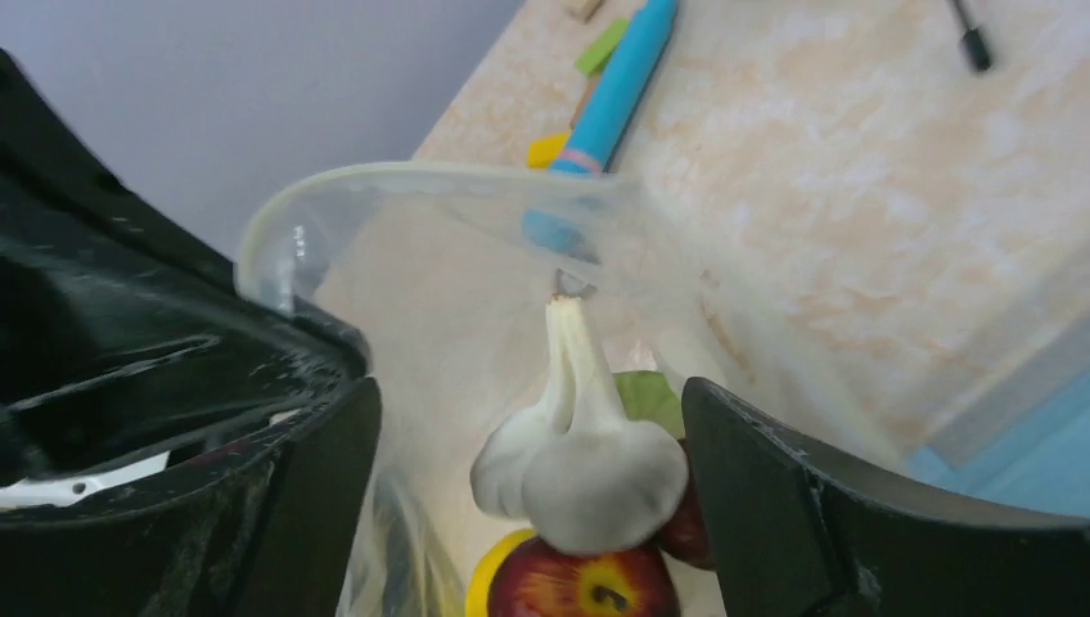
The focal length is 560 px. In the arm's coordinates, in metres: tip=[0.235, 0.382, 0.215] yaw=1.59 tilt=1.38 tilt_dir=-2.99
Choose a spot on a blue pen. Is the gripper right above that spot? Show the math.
Blue pen: at (591, 144)
Spot straight below the gripper: (653, 446)
Error right in the image ≈ -0.060 m
Error up in the image ≈ 0.247 m
Image right, in the arm's axes = (cos(yaw), sin(yaw)) = (cos(1.59), sin(1.59)) = (-0.019, 1.000)
Image up, in the arm's axes = (-sin(yaw), cos(yaw)) = (-1.000, -0.019)
Move = error right × image right + error up × image up = -0.060 × (-0.019, 1.000) + 0.247 × (-1.000, -0.019) = (-0.246, -0.065) m
New position = tip + move = (0.235, 0.382) + (-0.246, -0.065) = (-0.011, 0.317) m
Length of the move = √((-0.246)² + (-0.065)²) = 0.254 m
Lined up (within 0.02 m)? 0.254 ≥ 0.02, so no
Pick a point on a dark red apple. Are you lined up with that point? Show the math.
Dark red apple: at (550, 584)
Spot straight below the gripper: (653, 446)
Error right in the image ≈ -0.058 m
Error up in the image ≈ -0.045 m
Image right, in the arm's axes = (cos(yaw), sin(yaw)) = (cos(1.59), sin(1.59)) = (-0.019, 1.000)
Image up, in the arm's axes = (-sin(yaw), cos(yaw)) = (-1.000, -0.019)
Move = error right × image right + error up × image up = -0.058 × (-0.019, 1.000) + (-0.045) × (-1.000, -0.019) = (0.046, -0.057) m
New position = tip + move = (0.235, 0.382) + (0.046, -0.057) = (0.281, 0.325) m
Length of the move = √(0.046² + (-0.057)²) = 0.073 m
Lined up (within 0.02 m)? 0.073 ≥ 0.02, so no
